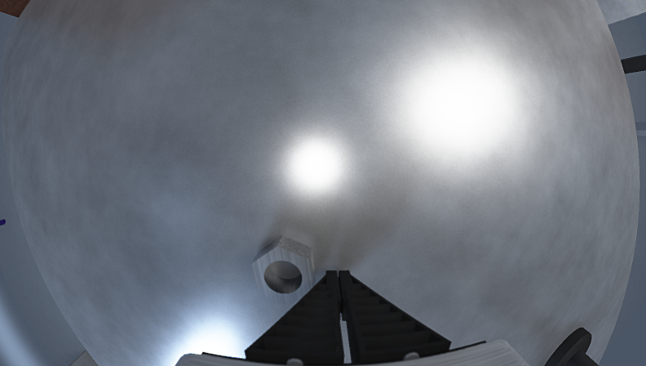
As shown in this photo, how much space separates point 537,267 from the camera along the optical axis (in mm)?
148

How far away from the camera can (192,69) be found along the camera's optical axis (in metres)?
0.13

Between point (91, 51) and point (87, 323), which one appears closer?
point (91, 51)

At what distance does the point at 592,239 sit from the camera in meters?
0.15

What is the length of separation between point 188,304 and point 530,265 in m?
0.26

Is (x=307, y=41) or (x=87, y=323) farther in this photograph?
(x=87, y=323)

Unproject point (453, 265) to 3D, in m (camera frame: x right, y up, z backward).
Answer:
(0.086, -0.054, -0.145)

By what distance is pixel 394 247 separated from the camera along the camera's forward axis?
0.14m

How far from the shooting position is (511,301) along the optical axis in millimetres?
151

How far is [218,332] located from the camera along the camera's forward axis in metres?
0.15

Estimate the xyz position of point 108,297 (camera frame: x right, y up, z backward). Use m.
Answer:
(-0.190, -0.101, -0.149)

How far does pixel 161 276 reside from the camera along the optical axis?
145 mm

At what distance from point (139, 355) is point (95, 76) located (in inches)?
9.94

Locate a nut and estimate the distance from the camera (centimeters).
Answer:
(277, 283), 13.6 centimeters

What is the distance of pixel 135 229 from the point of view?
14.0 cm

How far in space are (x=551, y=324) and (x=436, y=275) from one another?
0.19m

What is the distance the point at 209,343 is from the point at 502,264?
22.8 cm
